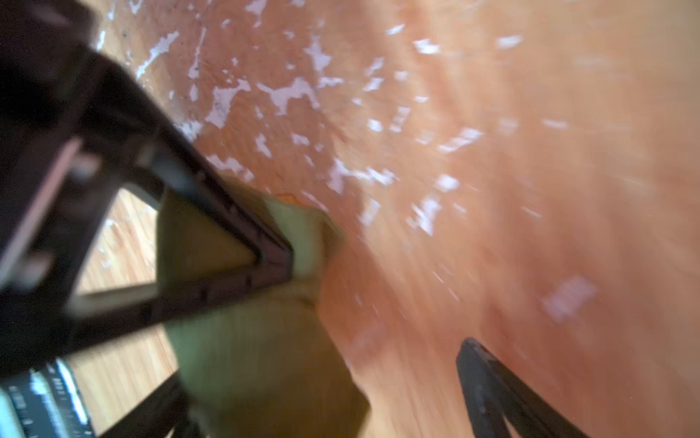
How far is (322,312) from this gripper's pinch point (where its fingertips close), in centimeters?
5.2

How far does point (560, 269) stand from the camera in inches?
5.55

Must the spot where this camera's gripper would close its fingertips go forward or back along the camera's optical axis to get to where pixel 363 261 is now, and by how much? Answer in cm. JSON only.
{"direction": "forward", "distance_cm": 4.9}

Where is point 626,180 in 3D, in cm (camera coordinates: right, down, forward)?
(16.3, -1.6, 13.9)

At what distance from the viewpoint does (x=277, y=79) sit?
0.14m

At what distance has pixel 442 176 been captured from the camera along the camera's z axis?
0.465 ft

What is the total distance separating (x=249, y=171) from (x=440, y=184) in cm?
11.3

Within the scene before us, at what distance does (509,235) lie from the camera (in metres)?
0.14

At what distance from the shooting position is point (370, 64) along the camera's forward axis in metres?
0.14

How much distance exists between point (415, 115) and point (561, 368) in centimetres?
16.2

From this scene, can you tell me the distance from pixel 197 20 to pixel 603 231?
0.26 metres

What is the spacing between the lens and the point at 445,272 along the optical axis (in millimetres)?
142

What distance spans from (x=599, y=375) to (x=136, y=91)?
242mm

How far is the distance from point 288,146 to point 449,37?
4.34 inches

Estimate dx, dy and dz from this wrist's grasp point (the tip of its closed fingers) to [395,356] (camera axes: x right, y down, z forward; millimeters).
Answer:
(32, 30, 50)

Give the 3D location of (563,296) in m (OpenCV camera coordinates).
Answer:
(0.128, 0.046, 0.141)

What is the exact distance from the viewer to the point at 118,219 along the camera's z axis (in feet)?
0.48

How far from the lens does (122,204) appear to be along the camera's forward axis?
148 millimetres

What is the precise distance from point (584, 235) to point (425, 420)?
13.7 cm

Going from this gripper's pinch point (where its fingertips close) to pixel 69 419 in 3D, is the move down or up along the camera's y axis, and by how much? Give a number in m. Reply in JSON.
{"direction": "down", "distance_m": 0.074}

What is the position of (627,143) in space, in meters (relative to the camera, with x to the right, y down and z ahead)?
(0.162, -0.036, 0.139)

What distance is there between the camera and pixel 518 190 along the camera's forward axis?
141mm
